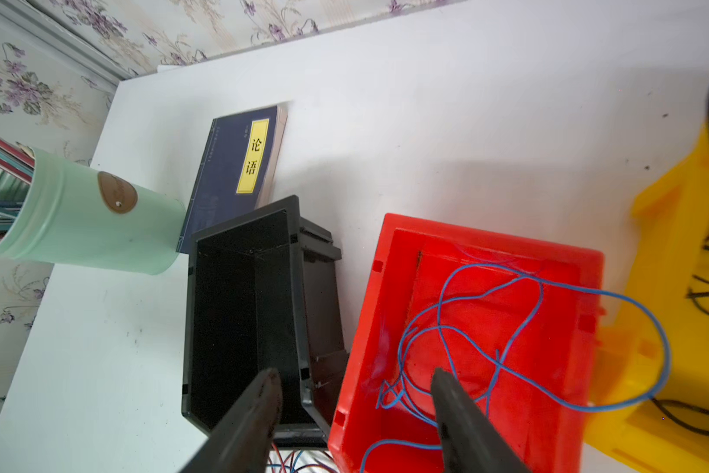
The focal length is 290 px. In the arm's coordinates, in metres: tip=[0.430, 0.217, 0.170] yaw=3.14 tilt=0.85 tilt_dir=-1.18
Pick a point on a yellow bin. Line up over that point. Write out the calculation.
Yellow bin: pixel (673, 443)
Where the gripper would land: (430, 348)
Offset right in the picture ≈ 0.121 m
Offset up in the picture ≈ -0.034 m
Picture right, in the arm's axes = (cos(yaw), sin(yaw)) = (cos(3.14), sin(3.14)) = (-1.000, 0.002)
Picture up, in the arm's axes = (-sin(yaw), cos(yaw)) = (-0.002, -1.000)
Move = offset right × picture right + offset up × picture up = 0.121 × (-1.000, 0.002) + (-0.034) × (-0.002, -1.000) = (-0.121, 0.034) m
Target = tip + move = (0.430, 0.217) + (-0.121, 0.034) = (0.309, 0.251) m
Length of the move = √((-0.121)² + 0.034²) = 0.126 m
Already lined up (within 0.02 m)? 0.126 ≥ 0.02, so no
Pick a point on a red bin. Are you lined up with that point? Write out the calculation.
Red bin: pixel (495, 319)
Where the gripper would land: (430, 348)
Offset right in the picture ≈ 0.050 m
Offset up in the picture ≈ 0.021 m
Picture right, in the arm's axes = (cos(yaw), sin(yaw)) = (cos(3.14), sin(3.14)) = (-1.000, 0.002)
Picture up, in the arm's axes = (-sin(yaw), cos(yaw)) = (-0.002, -1.000)
Move = offset right × picture right + offset up × picture up = 0.050 × (-1.000, 0.002) + 0.021 × (-0.002, -1.000) = (-0.050, -0.021) m
Target = tip + move = (0.430, 0.217) + (-0.050, -0.021) = (0.380, 0.196) m
Length of the move = √((-0.050)² + (-0.021)²) = 0.054 m
Lined up (within 0.02 m)? 0.054 ≥ 0.02, so no
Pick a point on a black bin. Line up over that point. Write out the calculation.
Black bin: pixel (264, 313)
Where the gripper would land: (430, 348)
Offset right in the picture ≈ -0.169 m
Offset up in the picture ≈ 0.025 m
Picture right, in the arm's axes = (cos(yaw), sin(yaw)) = (cos(3.14), sin(3.14)) = (-1.000, 0.002)
Picture up, in the arm's axes = (-sin(yaw), cos(yaw)) = (-0.002, -1.000)
Move = offset right × picture right + offset up × picture up = -0.169 × (-1.000, 0.002) + 0.025 × (-0.002, -1.000) = (0.169, -0.025) m
Target = tip + move = (0.430, 0.217) + (0.169, -0.025) = (0.599, 0.192) m
Length of the move = √(0.169² + (-0.025)²) = 0.171 m
Already lined up (within 0.02 m)? 0.171 ≥ 0.02, so no
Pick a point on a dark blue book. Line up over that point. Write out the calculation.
Dark blue book: pixel (232, 185)
Where the gripper would land: (430, 348)
Offset right in the picture ≈ -0.230 m
Offset up in the picture ≈ 0.170 m
Picture right, in the arm's axes = (cos(yaw), sin(yaw)) = (cos(3.14), sin(3.14)) = (-1.000, 0.002)
Picture up, in the arm's axes = (-sin(yaw), cos(yaw)) = (-0.002, -1.000)
Move = offset right × picture right + offset up × picture up = -0.230 × (-1.000, 0.002) + 0.170 × (-0.002, -1.000) = (0.230, -0.170) m
Target = tip + move = (0.430, 0.217) + (0.230, -0.170) = (0.660, 0.047) m
Length of the move = √(0.230² + (-0.170)²) = 0.286 m
Already lined up (within 0.02 m)? 0.286 ≥ 0.02, so no
